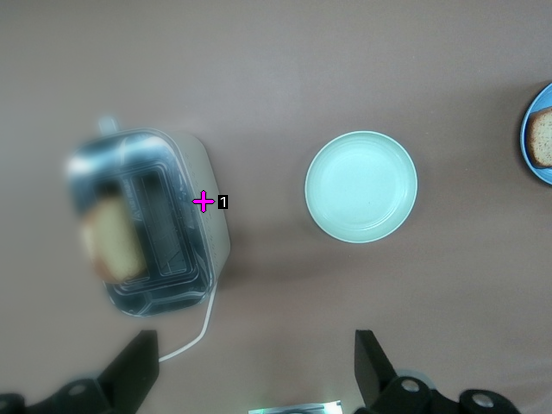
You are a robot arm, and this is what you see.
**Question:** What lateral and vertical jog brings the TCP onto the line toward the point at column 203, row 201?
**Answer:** 97 millimeters left / 48 millimeters up

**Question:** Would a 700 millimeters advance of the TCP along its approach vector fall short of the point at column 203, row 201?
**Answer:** no

